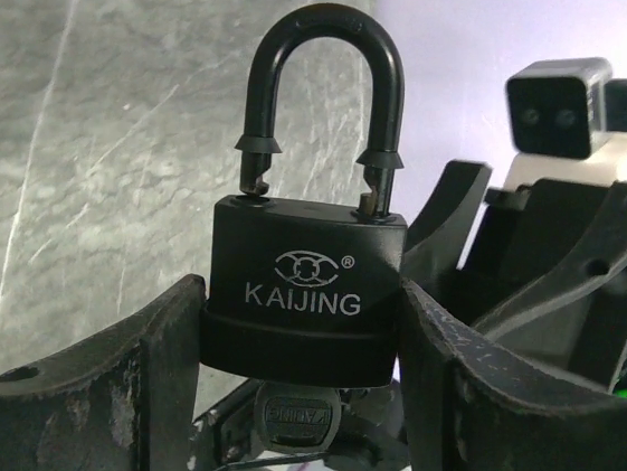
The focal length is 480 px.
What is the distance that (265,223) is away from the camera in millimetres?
125

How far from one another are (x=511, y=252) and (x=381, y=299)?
110mm

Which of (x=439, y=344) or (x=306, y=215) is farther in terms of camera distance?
(x=306, y=215)

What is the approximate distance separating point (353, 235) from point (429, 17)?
1.920 ft

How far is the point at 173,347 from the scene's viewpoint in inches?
4.12

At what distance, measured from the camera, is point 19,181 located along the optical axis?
0.834 ft

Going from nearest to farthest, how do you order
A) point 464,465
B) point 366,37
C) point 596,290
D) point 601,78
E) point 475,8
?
point 464,465, point 366,37, point 596,290, point 601,78, point 475,8

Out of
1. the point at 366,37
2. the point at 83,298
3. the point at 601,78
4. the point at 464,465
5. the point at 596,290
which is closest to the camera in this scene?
the point at 464,465

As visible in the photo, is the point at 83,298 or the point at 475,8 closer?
the point at 83,298

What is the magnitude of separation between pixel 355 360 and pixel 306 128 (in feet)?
1.290

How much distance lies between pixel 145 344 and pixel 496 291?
0.527 ft

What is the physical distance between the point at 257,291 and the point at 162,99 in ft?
0.798

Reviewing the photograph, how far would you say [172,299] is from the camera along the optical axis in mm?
120

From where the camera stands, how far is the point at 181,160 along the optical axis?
13.83 inches

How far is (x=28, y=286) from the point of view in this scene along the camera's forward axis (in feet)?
0.873

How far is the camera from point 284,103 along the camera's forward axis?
0.454m

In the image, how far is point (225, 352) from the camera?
0.129m

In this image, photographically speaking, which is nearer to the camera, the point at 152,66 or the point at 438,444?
the point at 438,444

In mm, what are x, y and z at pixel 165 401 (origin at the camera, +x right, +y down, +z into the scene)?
(-30, 34, 99)

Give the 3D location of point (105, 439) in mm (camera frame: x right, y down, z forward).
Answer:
(-31, 30, 72)

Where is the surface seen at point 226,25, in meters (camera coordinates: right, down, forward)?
(-0.067, -0.163, 0.372)

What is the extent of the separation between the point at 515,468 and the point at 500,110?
24.04 inches

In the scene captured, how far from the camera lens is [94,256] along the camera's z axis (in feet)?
0.981
